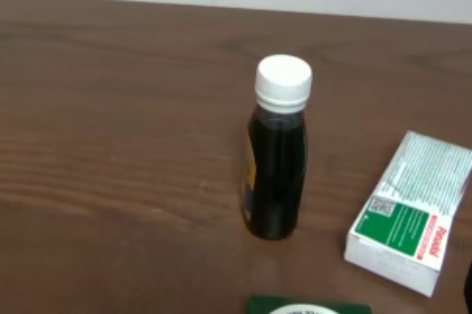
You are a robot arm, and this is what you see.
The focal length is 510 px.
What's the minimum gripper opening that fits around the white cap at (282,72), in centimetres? 2.8
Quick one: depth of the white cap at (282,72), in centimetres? 26.7
